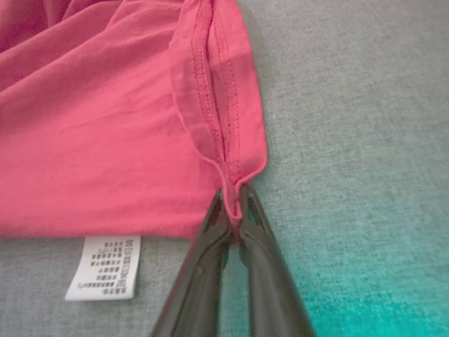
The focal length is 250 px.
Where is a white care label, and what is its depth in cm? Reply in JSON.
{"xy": [102, 265], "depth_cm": 9.7}
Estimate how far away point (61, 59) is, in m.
0.151
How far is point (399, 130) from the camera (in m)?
0.100
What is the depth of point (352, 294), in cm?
7.8
